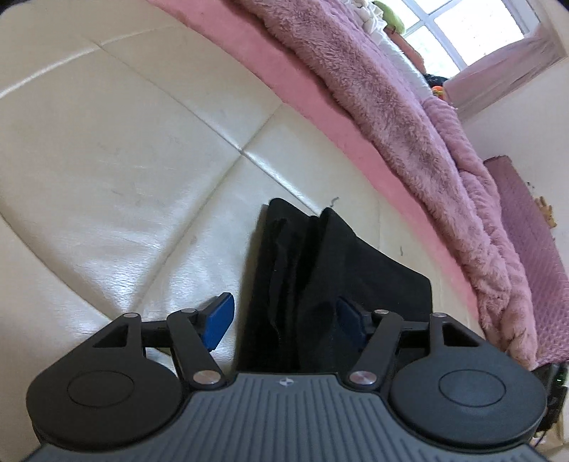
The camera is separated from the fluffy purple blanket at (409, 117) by 15.1 inches.
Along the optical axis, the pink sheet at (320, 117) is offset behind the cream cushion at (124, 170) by 8.5 inches.
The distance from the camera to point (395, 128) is 15.6 inches.
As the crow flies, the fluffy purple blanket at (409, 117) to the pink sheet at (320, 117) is 6.5 inches.
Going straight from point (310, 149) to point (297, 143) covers 0.9 inches.
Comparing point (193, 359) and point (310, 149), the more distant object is point (310, 149).
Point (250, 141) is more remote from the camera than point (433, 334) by 6.5 inches.
